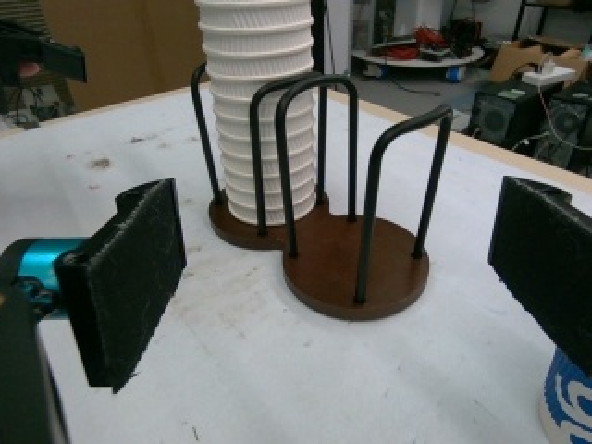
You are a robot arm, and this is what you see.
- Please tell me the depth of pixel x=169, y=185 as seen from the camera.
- About 0.10 meters.
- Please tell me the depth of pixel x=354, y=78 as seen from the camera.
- About 2.89 meters.
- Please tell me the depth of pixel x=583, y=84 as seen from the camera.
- About 1.59 meters.
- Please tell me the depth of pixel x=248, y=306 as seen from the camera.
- About 0.27 meters.
